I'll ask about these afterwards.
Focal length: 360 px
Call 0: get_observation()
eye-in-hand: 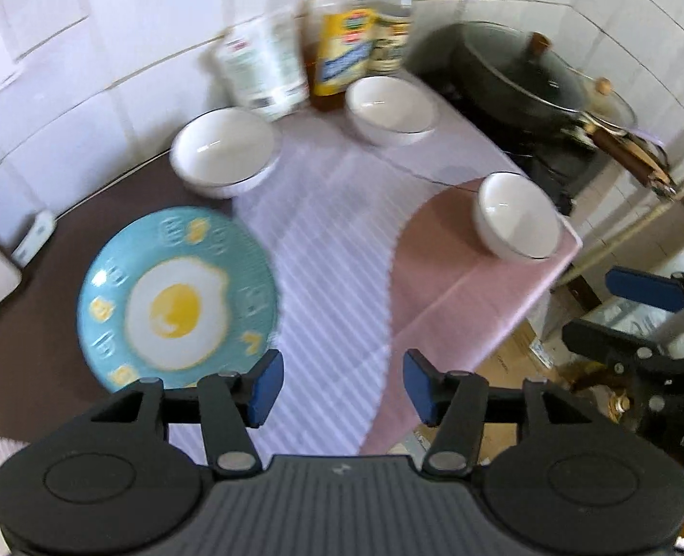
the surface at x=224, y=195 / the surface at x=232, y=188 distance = 1.9 cm
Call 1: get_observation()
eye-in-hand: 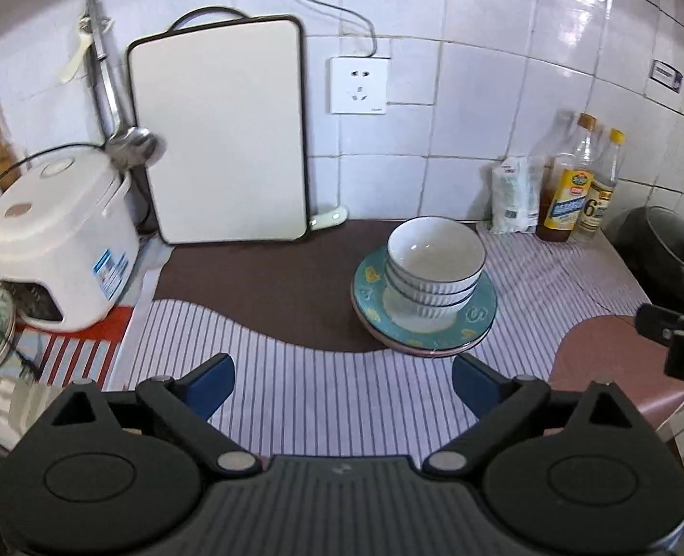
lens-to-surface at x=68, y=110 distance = 43.4 cm
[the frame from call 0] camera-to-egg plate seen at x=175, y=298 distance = 31.6 cm
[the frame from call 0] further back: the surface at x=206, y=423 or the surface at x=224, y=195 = The surface at x=224, y=195
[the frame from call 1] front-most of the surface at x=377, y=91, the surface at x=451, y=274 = The surface at x=451, y=274
